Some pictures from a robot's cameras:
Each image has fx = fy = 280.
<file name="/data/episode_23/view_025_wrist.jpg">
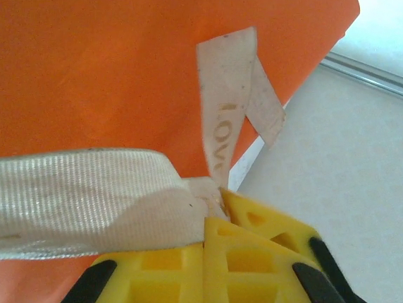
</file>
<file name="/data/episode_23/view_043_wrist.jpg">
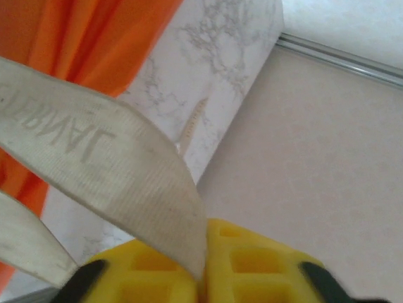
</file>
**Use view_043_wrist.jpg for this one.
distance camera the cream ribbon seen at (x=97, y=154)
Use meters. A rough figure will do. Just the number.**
0.06

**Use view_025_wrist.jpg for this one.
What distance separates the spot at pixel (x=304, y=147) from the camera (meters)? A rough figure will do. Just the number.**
0.68

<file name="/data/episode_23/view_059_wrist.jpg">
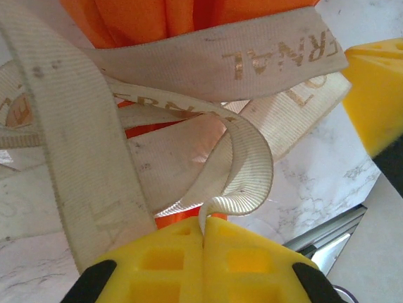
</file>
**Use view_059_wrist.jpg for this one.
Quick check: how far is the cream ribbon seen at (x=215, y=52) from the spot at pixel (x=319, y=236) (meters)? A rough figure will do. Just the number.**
0.50

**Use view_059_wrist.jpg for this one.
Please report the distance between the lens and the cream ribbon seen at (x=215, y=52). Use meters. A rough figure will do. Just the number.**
0.08

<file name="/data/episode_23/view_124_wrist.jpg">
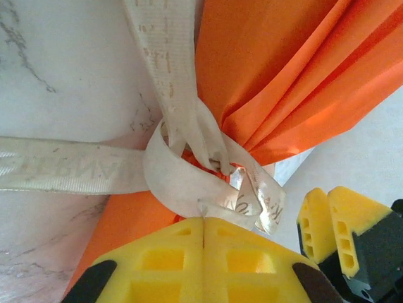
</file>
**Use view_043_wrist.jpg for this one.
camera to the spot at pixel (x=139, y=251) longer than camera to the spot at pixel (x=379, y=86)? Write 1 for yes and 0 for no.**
0

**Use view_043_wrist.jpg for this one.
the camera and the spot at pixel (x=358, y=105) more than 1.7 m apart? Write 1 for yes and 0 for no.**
0

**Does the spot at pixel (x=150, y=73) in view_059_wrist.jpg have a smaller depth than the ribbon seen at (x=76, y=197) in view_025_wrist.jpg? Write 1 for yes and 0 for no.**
0

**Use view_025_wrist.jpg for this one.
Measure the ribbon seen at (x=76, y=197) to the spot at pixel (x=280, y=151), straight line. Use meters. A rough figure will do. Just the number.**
0.68

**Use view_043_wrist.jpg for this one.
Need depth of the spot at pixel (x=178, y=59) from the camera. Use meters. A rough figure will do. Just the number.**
0.42

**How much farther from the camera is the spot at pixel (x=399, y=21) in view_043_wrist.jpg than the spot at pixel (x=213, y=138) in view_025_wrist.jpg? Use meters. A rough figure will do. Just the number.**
0.42

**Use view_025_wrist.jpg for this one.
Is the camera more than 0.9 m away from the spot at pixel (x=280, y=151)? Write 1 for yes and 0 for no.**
0

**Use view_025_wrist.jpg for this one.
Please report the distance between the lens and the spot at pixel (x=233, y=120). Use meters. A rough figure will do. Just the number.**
0.11

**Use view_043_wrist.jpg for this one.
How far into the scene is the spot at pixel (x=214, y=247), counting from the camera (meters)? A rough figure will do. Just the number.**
0.07

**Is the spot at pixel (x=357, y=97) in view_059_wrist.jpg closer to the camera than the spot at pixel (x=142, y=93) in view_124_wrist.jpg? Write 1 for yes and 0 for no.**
1

